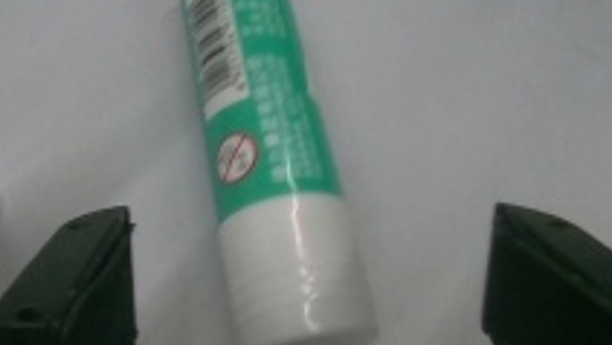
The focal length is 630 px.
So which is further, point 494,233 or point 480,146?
Point 480,146 is further.
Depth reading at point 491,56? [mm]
I'd say 170 mm.
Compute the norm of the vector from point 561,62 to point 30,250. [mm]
Best guess: 139 mm.
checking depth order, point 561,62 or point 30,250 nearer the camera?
Looks like point 30,250.
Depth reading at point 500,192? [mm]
Point 500,192 sits about 151 mm away.
